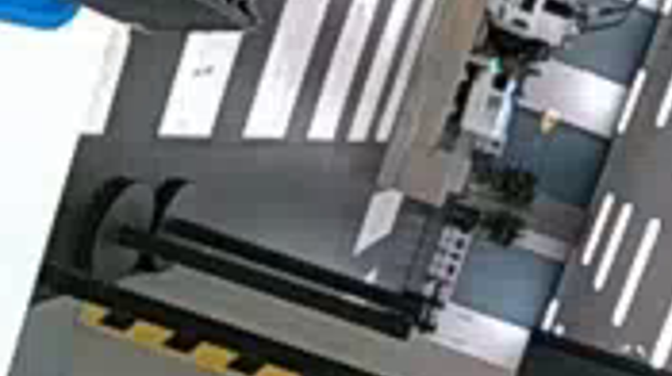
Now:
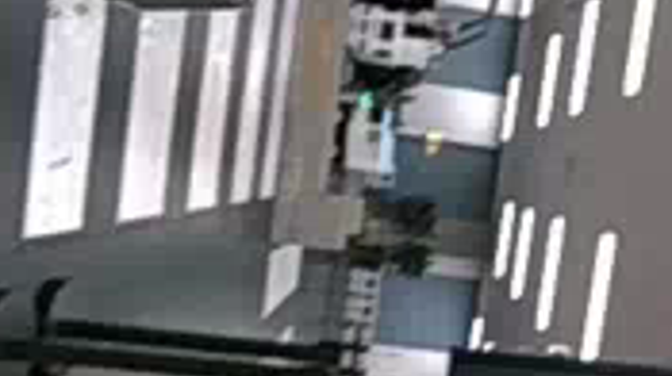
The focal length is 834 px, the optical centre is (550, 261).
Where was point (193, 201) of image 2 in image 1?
[314, 131]
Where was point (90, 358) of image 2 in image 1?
[191, 259]
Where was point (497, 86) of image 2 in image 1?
[623, 76]
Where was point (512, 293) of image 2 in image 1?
[595, 283]
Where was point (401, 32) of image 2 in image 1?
[541, 6]
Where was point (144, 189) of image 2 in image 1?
[272, 111]
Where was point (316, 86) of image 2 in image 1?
[449, 43]
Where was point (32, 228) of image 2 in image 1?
[168, 127]
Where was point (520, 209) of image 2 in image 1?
[620, 202]
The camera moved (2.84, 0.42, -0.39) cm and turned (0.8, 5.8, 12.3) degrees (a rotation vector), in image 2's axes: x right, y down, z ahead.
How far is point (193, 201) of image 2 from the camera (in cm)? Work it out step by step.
In image 1: (314, 131)
Lens distortion: small
With the camera's turn undone = (314, 131) rotated by (-0.8, -5.8, -12.3) degrees = (199, 203)
Disparity in x = 199 - 193 = 6 px, too small to triangulate
Estimated depth ≈ 396.7 cm
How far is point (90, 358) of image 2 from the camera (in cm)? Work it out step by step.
In image 1: (191, 259)
Lens distortion: small
With the camera's turn undone = (191, 259) rotated by (-0.8, -5.8, -12.3) degrees = (96, 361)
Disparity in x = 96 - 90 = 6 px, too small to triangulate
Estimated depth ≈ 222.5 cm
